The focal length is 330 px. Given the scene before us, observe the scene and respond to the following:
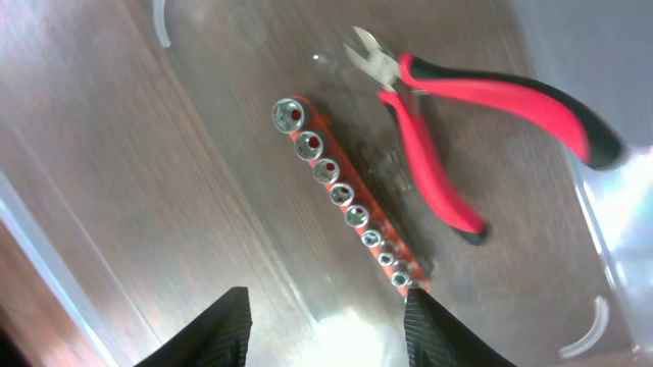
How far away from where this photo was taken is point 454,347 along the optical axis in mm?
61

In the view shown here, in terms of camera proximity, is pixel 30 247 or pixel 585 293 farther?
pixel 30 247

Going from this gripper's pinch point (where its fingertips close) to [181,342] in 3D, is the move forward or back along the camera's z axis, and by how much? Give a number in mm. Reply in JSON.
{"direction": "back", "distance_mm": 32}

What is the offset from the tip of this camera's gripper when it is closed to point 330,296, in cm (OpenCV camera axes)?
(0.4, 3.4, 10.6)

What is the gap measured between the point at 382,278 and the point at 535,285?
0.080 meters

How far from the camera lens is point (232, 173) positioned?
0.631 ft

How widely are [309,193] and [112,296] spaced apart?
0.576 ft

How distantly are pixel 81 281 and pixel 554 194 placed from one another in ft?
1.025

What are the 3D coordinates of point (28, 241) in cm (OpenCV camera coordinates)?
(-22.0, 4.4, 24.4)

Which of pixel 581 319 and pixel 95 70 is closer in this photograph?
pixel 581 319

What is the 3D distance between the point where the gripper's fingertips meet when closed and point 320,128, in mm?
83

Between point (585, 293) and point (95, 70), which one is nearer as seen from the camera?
point (585, 293)

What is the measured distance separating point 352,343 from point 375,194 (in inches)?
3.92

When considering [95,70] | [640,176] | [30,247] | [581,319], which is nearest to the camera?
[640,176]

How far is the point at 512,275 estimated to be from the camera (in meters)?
0.174

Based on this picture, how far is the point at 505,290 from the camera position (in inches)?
6.97

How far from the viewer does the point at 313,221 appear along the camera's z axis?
189 mm

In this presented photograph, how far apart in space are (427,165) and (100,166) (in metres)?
0.200

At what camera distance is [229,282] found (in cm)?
21.4

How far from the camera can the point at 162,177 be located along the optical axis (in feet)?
0.667

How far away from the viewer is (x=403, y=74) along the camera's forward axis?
0.519 ft

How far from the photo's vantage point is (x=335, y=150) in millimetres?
155

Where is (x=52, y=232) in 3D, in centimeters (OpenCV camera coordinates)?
(-19.6, 3.7, 23.7)

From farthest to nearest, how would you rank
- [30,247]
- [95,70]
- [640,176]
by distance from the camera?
1. [30,247]
2. [95,70]
3. [640,176]

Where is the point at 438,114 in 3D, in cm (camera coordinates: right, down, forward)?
(5.6, -3.3, 16.1)

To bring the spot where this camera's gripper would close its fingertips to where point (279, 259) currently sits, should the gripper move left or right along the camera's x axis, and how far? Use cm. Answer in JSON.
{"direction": "left", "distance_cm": 2.7}

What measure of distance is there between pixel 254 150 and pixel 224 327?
0.124 meters
